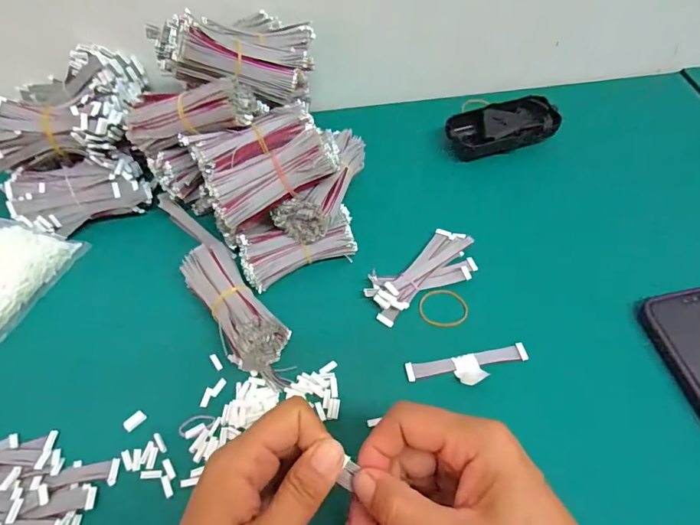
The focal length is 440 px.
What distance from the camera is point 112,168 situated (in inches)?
15.15

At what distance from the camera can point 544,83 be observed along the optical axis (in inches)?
21.02

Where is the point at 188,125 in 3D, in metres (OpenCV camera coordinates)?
(-0.125, -0.106, 0.339)

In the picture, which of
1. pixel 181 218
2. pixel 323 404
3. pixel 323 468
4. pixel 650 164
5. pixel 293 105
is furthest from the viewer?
pixel 650 164

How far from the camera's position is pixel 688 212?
1.503 feet

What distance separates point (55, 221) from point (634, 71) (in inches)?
25.54

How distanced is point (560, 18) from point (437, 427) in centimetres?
50.5

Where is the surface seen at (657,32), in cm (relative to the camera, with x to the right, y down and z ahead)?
(35.6, -26.7, 50.7)

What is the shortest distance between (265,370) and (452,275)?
0.167m

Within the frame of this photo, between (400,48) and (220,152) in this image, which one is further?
(400,48)

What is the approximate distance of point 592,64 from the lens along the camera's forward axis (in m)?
0.524

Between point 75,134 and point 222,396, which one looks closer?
point 222,396

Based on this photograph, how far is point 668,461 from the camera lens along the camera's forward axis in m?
0.426

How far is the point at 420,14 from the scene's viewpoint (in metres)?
0.498

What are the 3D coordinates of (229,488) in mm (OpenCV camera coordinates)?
(-53, 99, 192)

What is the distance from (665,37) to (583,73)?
92 mm

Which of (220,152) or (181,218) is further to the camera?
(181,218)

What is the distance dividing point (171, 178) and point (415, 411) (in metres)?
0.282

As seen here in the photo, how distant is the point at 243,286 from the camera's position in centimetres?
33.9

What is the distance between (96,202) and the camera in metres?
0.394

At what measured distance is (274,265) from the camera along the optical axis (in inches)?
14.02

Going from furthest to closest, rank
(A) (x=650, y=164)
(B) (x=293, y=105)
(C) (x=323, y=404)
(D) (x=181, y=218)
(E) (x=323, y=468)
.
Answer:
(A) (x=650, y=164) > (D) (x=181, y=218) > (B) (x=293, y=105) > (C) (x=323, y=404) > (E) (x=323, y=468)

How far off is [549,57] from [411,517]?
526 millimetres
